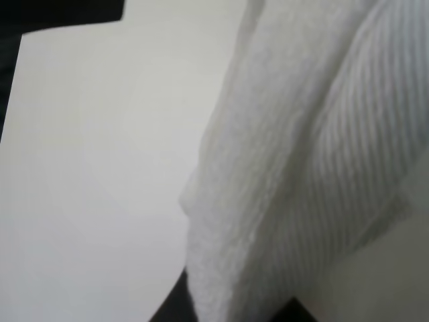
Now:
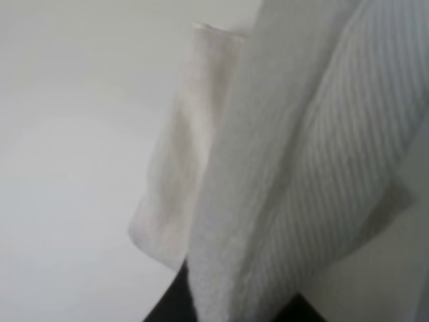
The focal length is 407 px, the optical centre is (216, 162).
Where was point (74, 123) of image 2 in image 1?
[154, 63]
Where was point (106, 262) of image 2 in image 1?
[176, 201]
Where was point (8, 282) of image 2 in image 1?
[100, 206]
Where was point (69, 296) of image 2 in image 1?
[146, 227]
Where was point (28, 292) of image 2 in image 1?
[115, 218]
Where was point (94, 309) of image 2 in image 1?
[165, 243]
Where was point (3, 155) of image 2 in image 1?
[98, 91]
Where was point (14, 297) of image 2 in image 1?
[104, 221]
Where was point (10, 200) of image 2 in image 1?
[103, 134]
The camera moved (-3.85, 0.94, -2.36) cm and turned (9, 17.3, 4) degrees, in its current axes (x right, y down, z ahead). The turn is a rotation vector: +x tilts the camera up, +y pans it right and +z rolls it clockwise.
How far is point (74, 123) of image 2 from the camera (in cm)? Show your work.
Same point in image 1: (154, 63)
Lens distortion: small
With the camera's turn undone = (154, 63) rotated by (-9, -17.3, -4) degrees = (16, 132)
Disparity in x = 16 − 74 = -58 px
Pixels from centre = 16 − 216 = -200 px
Depth = (focal length × move right − pixels from centre × move ahead) ÷ disparity = (407 × (-3.85) − (-200) × (-2.36)) ÷ (-58) = (-1566.95 − 472) ÷ (-58) = -2038.95 ÷ (-58) = 35.2 cm
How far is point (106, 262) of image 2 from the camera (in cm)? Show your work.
Same point in image 1: (176, 201)
Lens distortion: small
With the camera's turn undone = (176, 201) rotated by (-9, -17.3, -4) degrees = (46, 281)
Disparity in x = 46 − 106 = -60 px
Pixels from centre = 46 − 216 = -170 px
Depth = (focal length × move right − pixels from centre × move ahead) ÷ disparity = (407 × (-3.85) − (-170) × (-2.36)) ÷ (-60) = (-1566.95 − 401.2) ÷ (-60) = -1968.15 ÷ (-60) = 32.8 cm
